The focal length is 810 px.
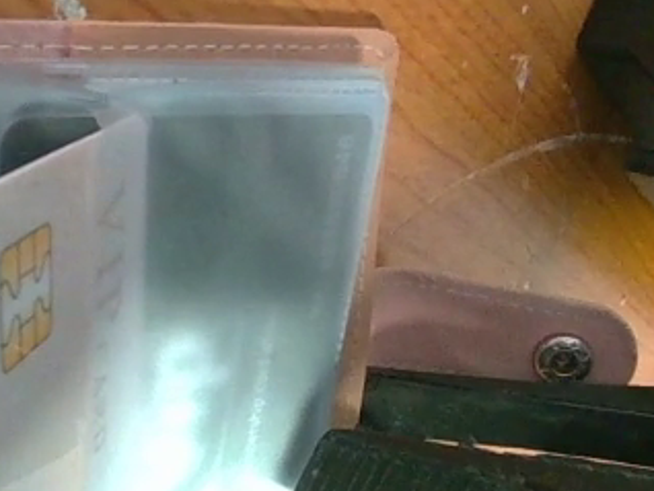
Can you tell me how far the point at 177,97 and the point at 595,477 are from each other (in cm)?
7.5

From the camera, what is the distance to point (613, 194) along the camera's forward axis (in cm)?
22.6

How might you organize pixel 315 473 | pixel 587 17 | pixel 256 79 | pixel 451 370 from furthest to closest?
1. pixel 587 17
2. pixel 451 370
3. pixel 315 473
4. pixel 256 79

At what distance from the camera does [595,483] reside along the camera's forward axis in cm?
11.2

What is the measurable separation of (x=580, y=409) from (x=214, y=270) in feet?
0.237

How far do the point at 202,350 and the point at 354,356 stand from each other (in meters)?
0.033

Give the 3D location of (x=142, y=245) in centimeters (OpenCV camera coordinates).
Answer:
(-2.2, 0.0, 9.4)

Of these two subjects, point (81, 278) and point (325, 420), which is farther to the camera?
point (325, 420)

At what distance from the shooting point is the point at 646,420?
0.460ft

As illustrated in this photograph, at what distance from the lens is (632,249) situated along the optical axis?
25.2 centimetres

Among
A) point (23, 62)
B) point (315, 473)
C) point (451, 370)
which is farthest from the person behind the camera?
point (451, 370)

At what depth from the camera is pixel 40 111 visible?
0.080 m

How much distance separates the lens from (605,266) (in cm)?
23.8

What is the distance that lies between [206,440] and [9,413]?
43 millimetres

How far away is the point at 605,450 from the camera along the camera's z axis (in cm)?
14.2

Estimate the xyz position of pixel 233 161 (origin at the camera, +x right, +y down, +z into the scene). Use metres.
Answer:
(-0.012, -0.011, 0.100)

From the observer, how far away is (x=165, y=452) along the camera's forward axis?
0.108 m

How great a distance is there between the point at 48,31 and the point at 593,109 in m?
0.147

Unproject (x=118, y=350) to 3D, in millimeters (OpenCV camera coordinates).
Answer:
(-25, 13, 94)

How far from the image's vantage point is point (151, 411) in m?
0.104

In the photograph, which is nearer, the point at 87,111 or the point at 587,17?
the point at 87,111

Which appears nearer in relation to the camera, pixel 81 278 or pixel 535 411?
pixel 81 278

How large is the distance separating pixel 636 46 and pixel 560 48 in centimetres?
1.4
